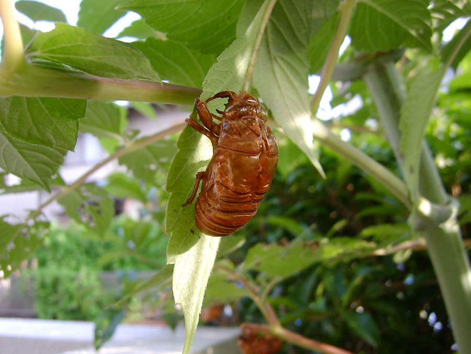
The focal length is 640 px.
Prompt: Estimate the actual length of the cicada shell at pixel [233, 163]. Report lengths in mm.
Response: 31

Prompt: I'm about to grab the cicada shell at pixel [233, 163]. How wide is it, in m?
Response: 0.014

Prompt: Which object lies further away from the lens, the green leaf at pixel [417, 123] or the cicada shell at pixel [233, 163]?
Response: green leaf

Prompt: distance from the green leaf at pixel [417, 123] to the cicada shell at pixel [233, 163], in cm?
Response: 6.1

